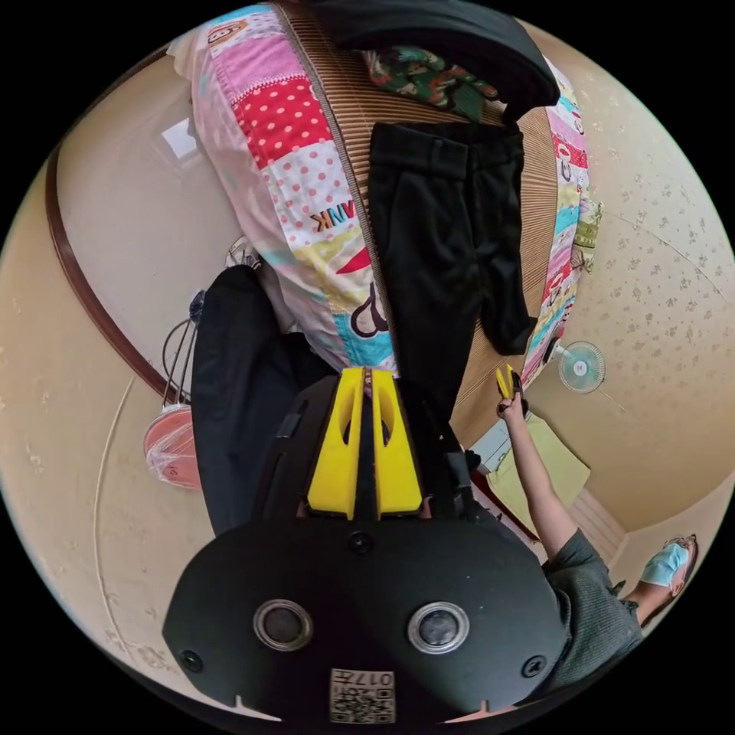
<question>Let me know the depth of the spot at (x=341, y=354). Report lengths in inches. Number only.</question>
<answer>20.2</answer>
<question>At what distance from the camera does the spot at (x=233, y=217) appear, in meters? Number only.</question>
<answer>0.698</answer>
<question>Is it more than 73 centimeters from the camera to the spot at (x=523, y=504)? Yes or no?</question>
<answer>yes</answer>
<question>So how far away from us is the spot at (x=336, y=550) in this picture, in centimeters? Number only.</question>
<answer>4.5</answer>
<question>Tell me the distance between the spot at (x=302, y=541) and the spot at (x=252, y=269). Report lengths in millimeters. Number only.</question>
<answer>1059</answer>
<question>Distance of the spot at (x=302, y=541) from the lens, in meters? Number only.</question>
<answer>0.046</answer>
